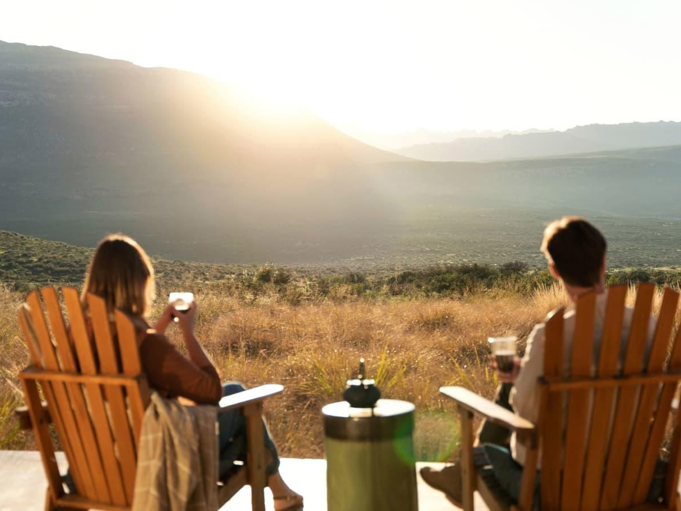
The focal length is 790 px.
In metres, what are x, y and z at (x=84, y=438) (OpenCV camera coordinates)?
(-0.87, 0.62, 2.70)

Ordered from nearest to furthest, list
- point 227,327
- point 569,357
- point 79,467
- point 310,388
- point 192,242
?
point 569,357 < point 79,467 < point 310,388 < point 227,327 < point 192,242

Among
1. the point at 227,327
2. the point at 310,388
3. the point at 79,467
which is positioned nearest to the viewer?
the point at 79,467

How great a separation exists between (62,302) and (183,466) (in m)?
14.7

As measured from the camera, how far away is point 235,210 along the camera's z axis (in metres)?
73.6

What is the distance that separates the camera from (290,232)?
65.7 metres

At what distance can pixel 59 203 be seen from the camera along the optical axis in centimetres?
7335

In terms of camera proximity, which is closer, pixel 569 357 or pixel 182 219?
pixel 569 357

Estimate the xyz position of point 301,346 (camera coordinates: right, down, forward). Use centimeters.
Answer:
(-36, 83, 718)

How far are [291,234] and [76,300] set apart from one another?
205 ft

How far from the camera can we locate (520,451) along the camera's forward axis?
101 inches

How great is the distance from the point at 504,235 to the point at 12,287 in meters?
48.3

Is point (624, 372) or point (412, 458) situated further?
point (412, 458)

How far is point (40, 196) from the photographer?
2938 inches

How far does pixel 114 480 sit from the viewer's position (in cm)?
271

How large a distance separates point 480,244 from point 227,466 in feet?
188

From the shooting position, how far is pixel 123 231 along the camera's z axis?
60771 millimetres

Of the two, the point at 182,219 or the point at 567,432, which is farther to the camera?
the point at 182,219

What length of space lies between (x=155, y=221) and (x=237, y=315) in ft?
199

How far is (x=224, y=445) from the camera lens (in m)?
2.99

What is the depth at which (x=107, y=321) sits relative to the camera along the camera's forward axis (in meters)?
2.49

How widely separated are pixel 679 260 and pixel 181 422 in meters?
51.5

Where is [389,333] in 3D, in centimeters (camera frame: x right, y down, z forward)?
(49, 78, 791)
